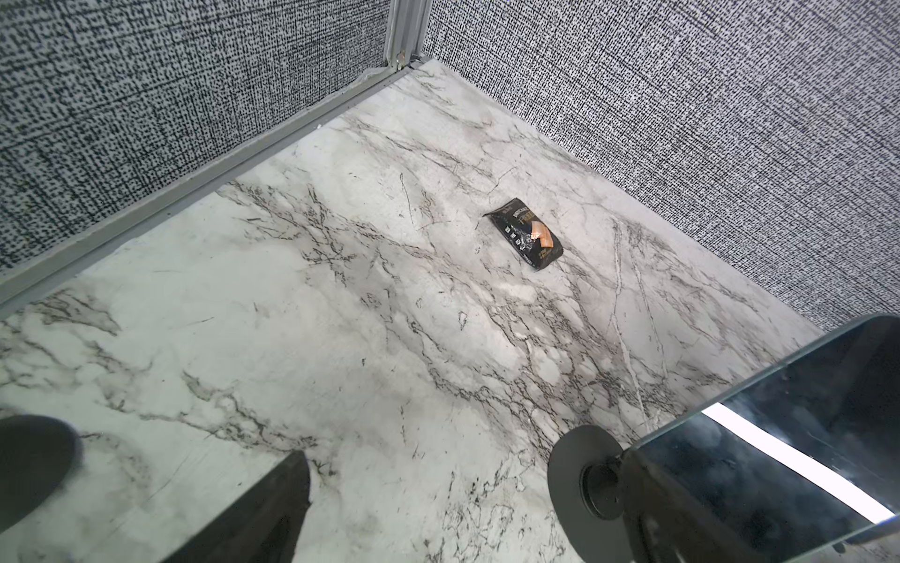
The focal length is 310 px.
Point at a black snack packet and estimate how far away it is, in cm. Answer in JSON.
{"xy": [532, 239], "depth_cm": 30.6}
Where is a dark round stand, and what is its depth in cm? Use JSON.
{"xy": [582, 467], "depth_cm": 23.0}
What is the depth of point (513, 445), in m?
0.220
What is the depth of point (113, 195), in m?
0.240
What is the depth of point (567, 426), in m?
0.244
